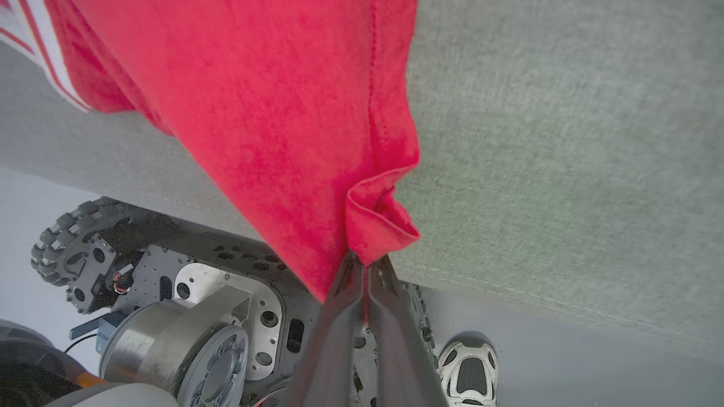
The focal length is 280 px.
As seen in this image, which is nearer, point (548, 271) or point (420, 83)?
point (420, 83)

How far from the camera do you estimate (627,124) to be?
3.59 inches

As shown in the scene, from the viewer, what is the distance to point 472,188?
11.3 cm

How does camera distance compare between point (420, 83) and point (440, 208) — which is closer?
point (420, 83)

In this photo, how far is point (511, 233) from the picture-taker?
0.385ft

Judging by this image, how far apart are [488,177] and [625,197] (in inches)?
1.95

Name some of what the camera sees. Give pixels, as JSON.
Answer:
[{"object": "wheel", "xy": [73, 243]}, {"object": "shoe", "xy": [470, 367]}]

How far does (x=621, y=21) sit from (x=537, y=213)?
6.7cm

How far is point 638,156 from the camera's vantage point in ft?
0.310

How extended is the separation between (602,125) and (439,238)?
72mm

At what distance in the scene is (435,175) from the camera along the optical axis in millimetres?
115

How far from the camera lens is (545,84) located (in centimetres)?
9.1

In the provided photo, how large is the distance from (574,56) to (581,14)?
0.011m

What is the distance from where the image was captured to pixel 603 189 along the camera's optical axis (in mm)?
102

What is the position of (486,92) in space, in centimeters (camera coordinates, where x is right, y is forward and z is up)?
(4.3, 9.6, 3.8)

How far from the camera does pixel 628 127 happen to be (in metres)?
0.091

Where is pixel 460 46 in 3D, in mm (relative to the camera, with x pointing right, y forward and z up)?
(32, 91, 51)
